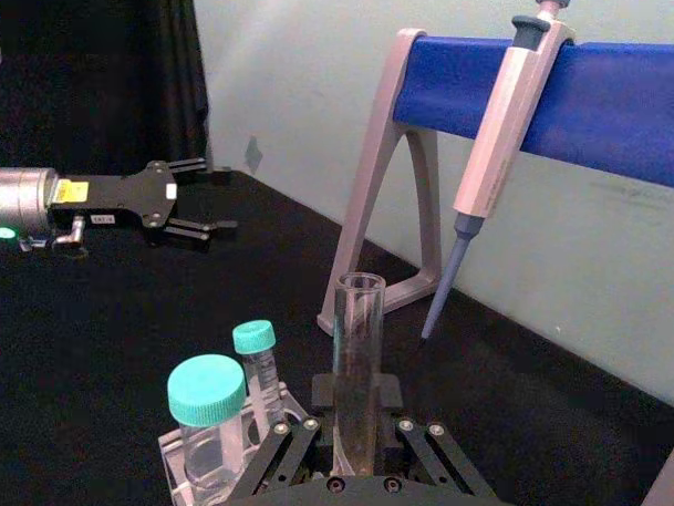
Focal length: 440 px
Prompt: I want to know how far the surface at 178,378 is from the camera.
Response: It's about 7.8 in away.

Prompt: Locate a tube and estimate the distance from the camera (inches).
Response: 356,359, 5.5 in

